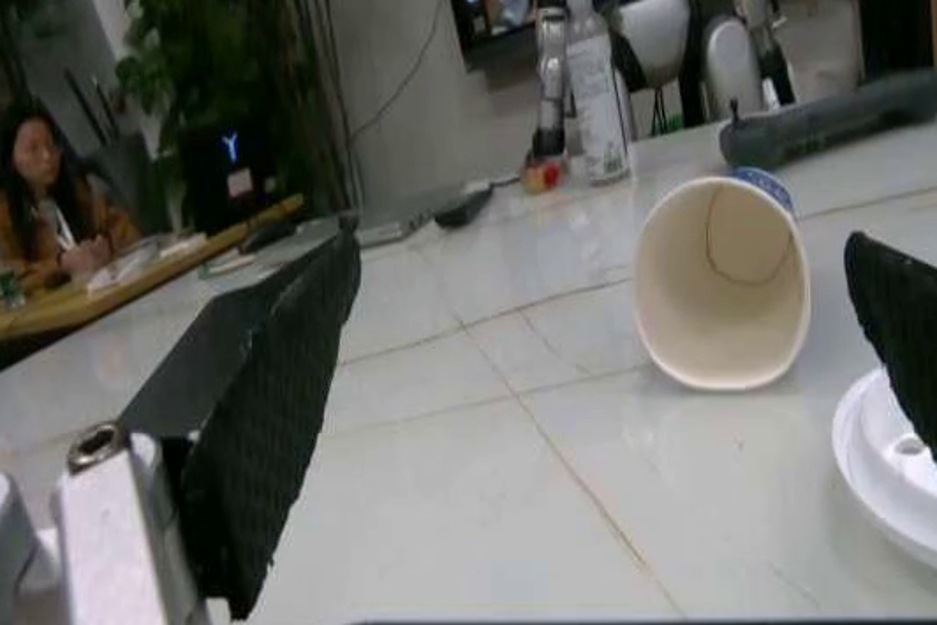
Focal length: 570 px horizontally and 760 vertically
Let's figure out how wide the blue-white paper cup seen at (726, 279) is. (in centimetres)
8.7 centimetres
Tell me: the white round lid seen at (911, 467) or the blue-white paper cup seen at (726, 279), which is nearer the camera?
The white round lid
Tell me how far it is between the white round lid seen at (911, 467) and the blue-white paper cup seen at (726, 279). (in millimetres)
117 millimetres
